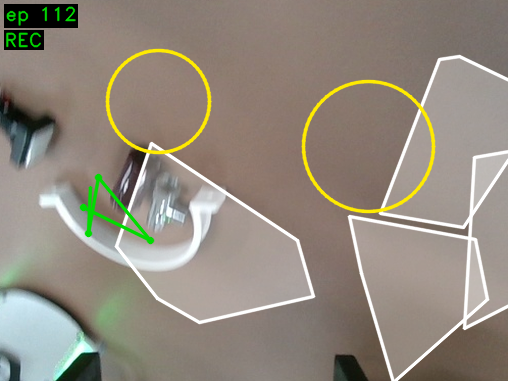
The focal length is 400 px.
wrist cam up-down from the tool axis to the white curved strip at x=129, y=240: 0.9 in up
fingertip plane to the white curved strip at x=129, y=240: 10.8 in
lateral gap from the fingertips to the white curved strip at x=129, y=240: 4.5 in to the left
